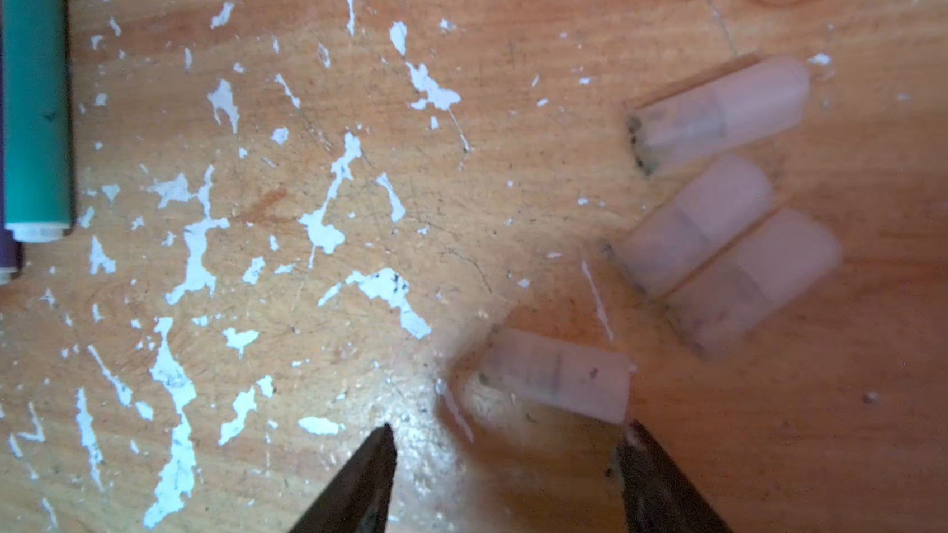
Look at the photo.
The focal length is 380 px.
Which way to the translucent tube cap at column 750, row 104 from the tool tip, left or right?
Right.
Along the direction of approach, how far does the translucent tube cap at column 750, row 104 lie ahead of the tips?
2.4 centimetres.
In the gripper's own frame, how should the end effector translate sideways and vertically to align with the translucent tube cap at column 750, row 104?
5.5 centimetres right, 7.3 centimetres up.
